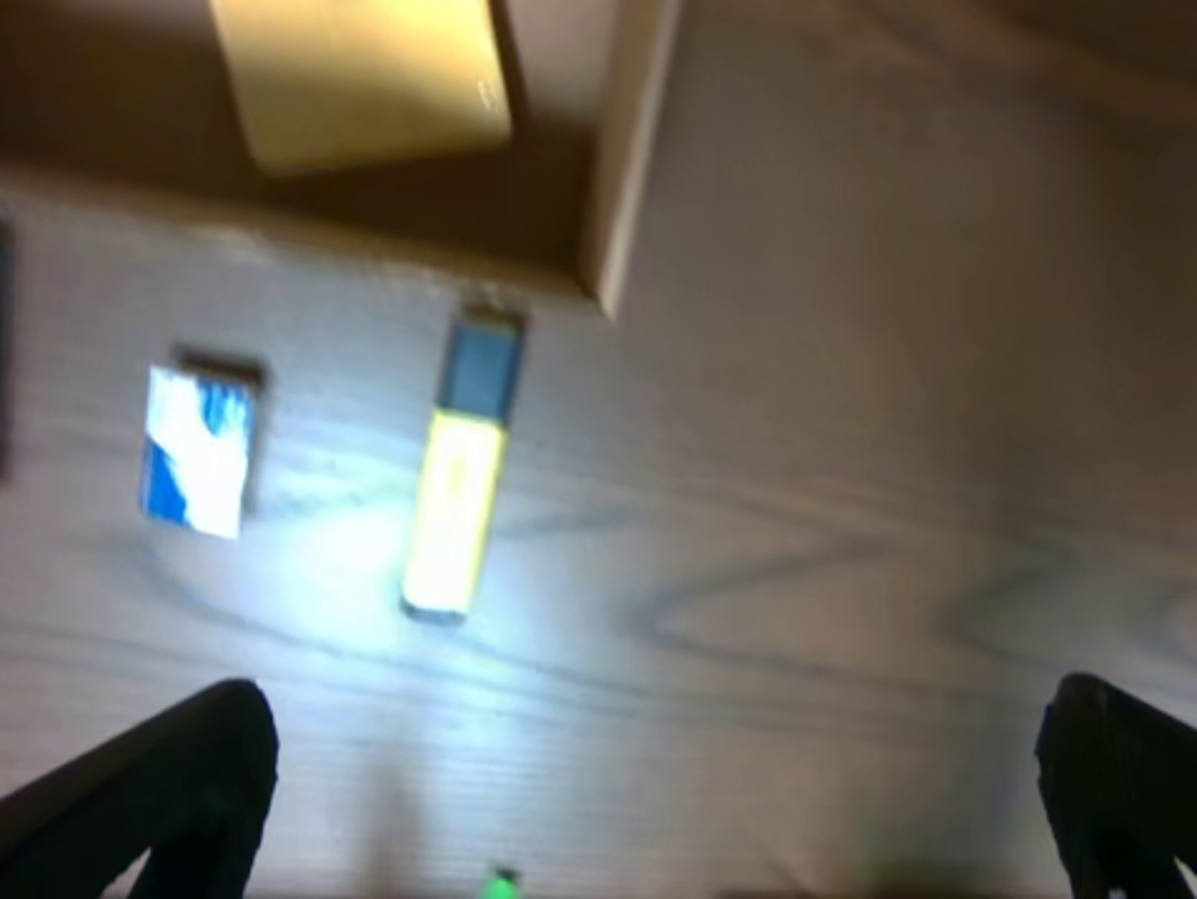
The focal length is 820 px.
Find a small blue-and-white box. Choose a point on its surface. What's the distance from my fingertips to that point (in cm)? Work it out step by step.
Where the fingertips would meet: at (646, 743), depth ≈ 9.5 cm
Small blue-and-white box: at (201, 409), depth ≈ 26.5 cm
Forward = object depth - fingertip depth = 26.5 - 9.5 = 17.0 cm
Right of the fingertips ≈ -14.6 cm
Down from the fingertips ≈ -4.6 cm
Distance = √(forward² + right² + down²) = √(17.0² + (-14.6)² + (-4.6)²) = 22.9 cm
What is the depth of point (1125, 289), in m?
0.319
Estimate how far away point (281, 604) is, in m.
0.308
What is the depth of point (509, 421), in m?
0.299
